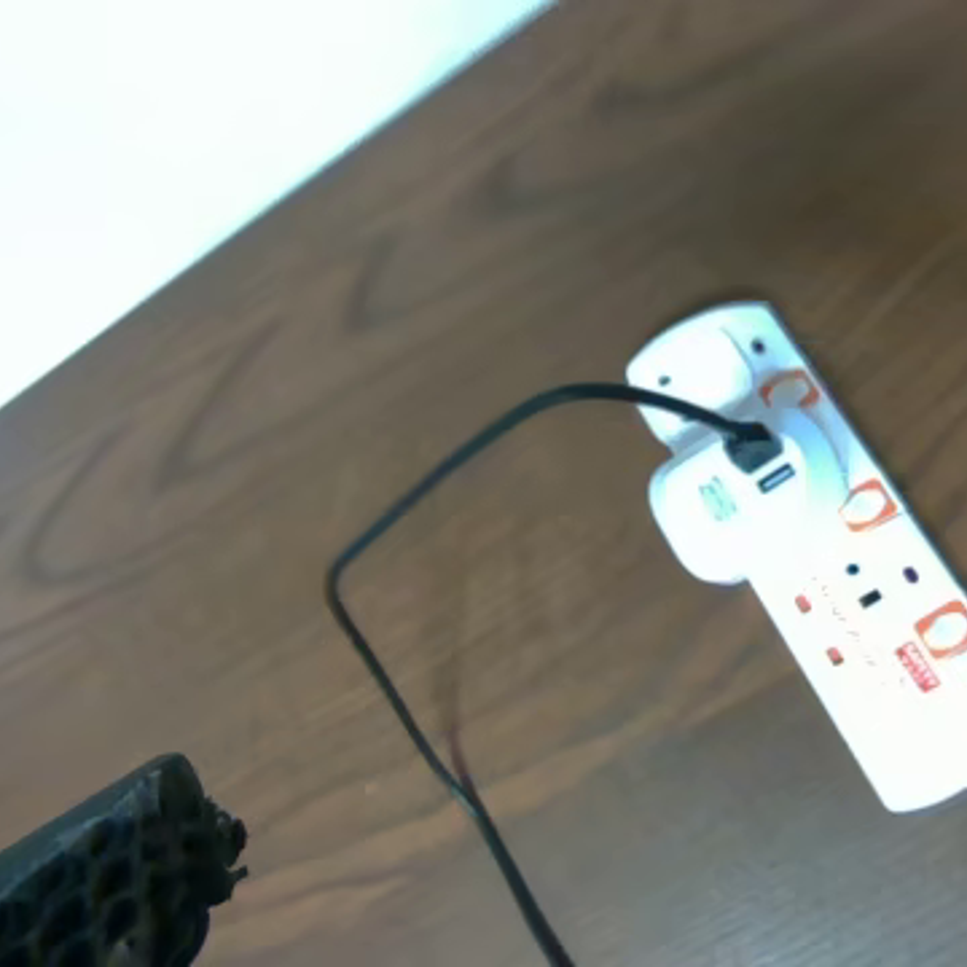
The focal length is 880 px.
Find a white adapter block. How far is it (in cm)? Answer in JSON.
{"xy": [799, 527], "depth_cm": 31.2}
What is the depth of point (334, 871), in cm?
39.5
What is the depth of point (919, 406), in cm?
35.7
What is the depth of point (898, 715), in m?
0.313
